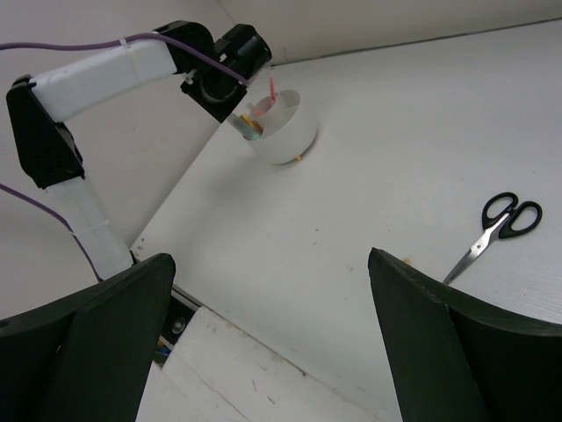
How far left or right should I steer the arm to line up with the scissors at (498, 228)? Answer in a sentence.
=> My estimate is 280 millimetres to the right.
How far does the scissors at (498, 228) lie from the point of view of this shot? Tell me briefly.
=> Maybe 436 millimetres.
